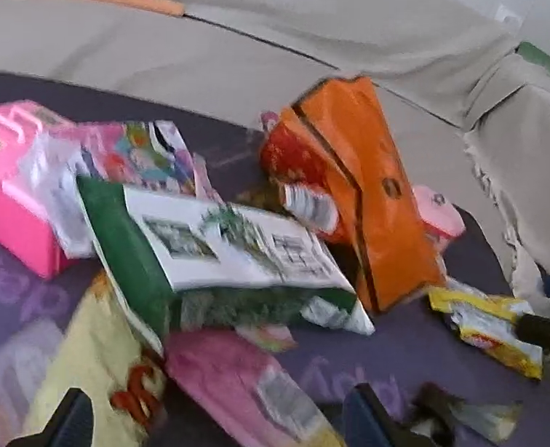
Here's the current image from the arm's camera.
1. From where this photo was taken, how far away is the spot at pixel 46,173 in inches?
approximately 6.9in
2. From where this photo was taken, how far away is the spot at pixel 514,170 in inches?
approximately 28.2in
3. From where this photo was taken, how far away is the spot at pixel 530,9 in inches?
approximately 40.1in
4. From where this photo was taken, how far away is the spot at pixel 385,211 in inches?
approximately 9.5in
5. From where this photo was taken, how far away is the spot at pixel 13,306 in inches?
approximately 7.2in
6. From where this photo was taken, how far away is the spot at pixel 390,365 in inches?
approximately 9.7in
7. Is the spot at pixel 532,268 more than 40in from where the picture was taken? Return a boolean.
false
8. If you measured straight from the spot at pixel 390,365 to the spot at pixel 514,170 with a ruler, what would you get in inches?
approximately 24.4in
